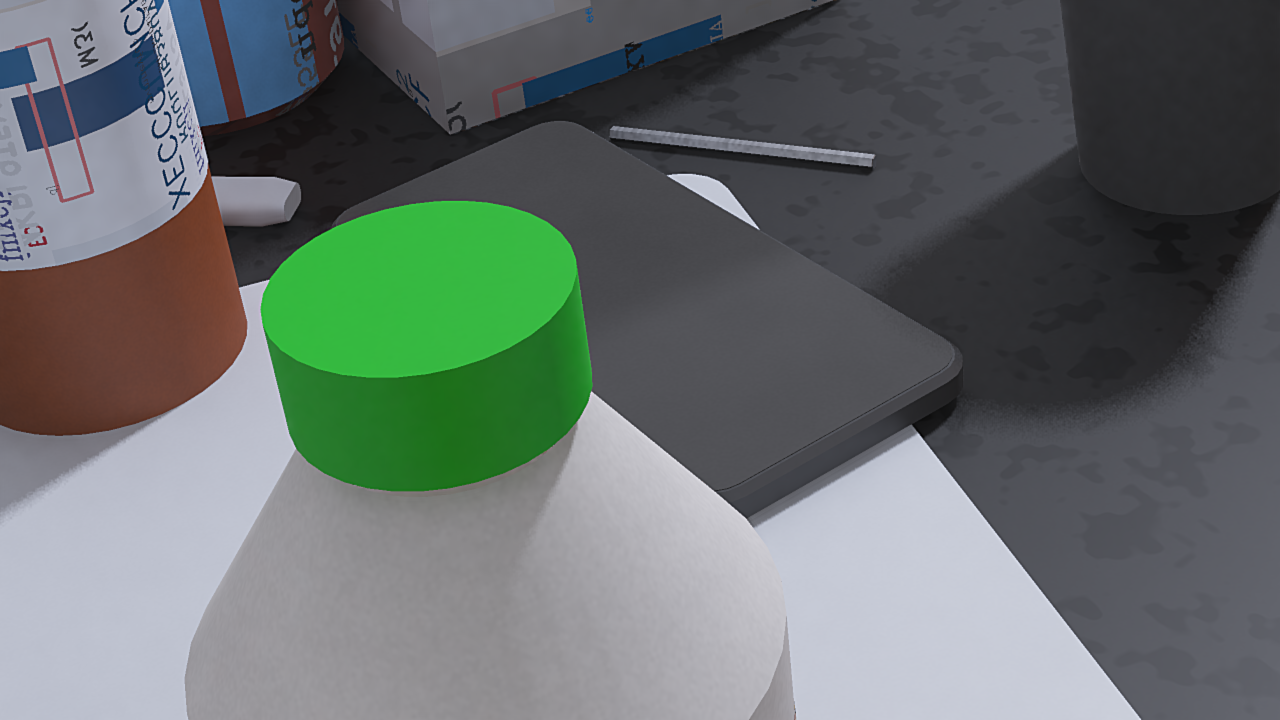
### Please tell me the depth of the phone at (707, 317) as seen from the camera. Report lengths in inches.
17.2 inches

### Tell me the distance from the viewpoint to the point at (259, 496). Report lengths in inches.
16.4 inches

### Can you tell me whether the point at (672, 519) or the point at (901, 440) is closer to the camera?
the point at (672, 519)

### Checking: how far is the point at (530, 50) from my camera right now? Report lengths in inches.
20.8 inches

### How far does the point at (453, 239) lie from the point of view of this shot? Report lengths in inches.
8.3 inches

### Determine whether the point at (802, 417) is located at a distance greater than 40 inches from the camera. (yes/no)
no

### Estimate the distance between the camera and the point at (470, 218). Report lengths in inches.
8.4 inches

